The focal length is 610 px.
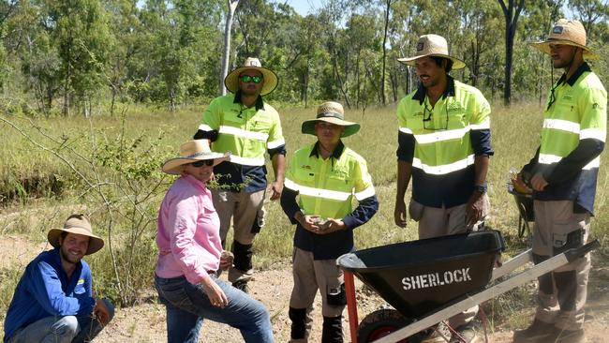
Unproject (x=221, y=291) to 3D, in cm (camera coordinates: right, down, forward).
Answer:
(-44, 63, 318)

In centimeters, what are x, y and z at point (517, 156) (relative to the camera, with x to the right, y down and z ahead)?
(397, -29, 1130)

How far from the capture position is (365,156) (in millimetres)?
12242

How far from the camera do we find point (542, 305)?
430 cm

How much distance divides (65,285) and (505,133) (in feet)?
38.1

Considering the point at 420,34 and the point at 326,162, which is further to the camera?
the point at 420,34

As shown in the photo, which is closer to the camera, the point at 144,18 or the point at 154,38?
the point at 154,38

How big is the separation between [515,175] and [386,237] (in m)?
2.83

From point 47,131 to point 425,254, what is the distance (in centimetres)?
392

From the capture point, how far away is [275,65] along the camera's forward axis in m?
43.3

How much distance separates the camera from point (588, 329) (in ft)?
14.2

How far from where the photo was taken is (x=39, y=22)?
30781 mm

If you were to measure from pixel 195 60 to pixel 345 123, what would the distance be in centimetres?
3086

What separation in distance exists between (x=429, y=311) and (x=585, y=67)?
1.89 meters

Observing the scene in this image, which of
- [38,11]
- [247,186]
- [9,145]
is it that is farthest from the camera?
[38,11]

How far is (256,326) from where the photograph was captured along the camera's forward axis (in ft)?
11.2

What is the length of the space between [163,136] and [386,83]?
4911cm

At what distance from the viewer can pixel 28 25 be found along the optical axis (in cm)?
3000

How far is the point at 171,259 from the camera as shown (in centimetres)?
337

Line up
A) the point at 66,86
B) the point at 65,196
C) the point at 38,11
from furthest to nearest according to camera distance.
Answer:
1. the point at 38,11
2. the point at 66,86
3. the point at 65,196

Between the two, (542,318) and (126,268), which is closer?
(542,318)

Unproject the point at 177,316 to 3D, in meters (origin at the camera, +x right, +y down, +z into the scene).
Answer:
(-0.75, 0.85, 3.57)

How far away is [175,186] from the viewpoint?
340 cm
